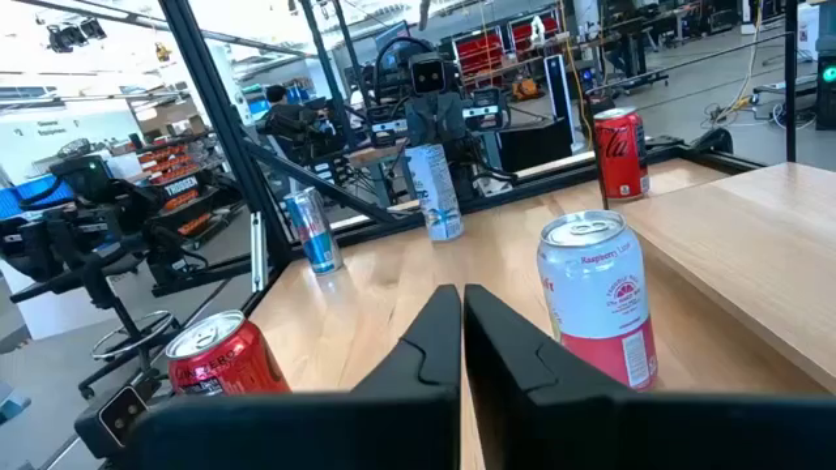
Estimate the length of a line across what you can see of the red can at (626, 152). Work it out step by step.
True size ≈ 6.3 cm
Edge pixels: (597, 156), (645, 151)
Size in pixels = √((645 - 597)² + (156 - 151)²) = 48 px
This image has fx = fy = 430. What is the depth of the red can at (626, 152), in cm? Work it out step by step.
Depth = focal length · true size / size in pixels = 430 · 6.3 / 48 = 56.4 cm
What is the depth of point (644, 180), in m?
0.595
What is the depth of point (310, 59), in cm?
432.8
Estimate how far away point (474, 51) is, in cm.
420.1
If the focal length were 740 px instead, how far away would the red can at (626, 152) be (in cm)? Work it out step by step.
Depth = focal length · true size / size in pixels = 740 · 6.3 / 48 = 97.1 cm
